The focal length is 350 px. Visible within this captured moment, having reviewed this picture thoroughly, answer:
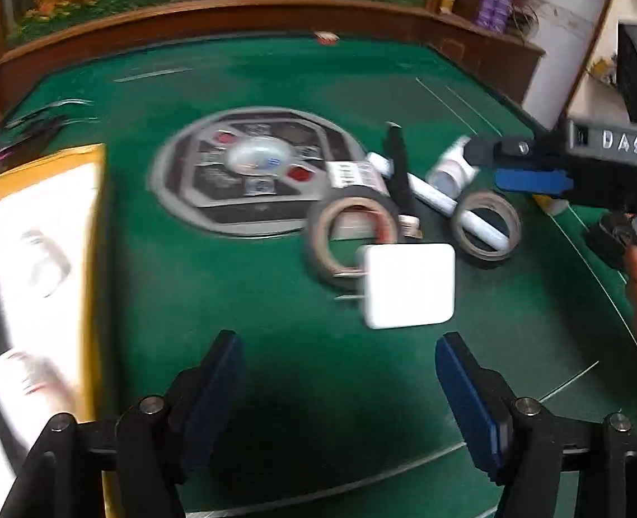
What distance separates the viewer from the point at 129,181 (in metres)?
0.261

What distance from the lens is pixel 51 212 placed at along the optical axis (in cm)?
21.8

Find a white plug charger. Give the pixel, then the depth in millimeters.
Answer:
(411, 284), 176 millimeters

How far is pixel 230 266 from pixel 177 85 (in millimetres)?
318

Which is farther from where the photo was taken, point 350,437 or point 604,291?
point 604,291

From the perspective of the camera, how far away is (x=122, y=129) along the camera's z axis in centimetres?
31.2

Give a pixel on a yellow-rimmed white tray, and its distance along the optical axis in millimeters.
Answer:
(98,251), 166 millimeters

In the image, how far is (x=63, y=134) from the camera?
304 mm

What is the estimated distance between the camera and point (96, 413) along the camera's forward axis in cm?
11.2

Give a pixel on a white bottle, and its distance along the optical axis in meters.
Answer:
[450, 169], 0.260 meters

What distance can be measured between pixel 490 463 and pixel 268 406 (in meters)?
0.123

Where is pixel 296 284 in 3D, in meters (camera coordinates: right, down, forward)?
(-0.013, 0.016, 0.213)

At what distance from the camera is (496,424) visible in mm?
67

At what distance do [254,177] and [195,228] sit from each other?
6.9 centimetres

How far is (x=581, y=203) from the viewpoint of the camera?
0.189 metres

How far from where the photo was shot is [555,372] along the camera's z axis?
182 mm

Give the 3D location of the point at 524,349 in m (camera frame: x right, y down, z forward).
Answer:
(0.135, 0.061, 0.193)

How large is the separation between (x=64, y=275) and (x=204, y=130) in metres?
0.198

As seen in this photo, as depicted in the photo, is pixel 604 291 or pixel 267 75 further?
pixel 267 75

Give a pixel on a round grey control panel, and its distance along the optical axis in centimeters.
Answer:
(255,173), 27.6 centimeters

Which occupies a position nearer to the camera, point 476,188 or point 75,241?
point 75,241
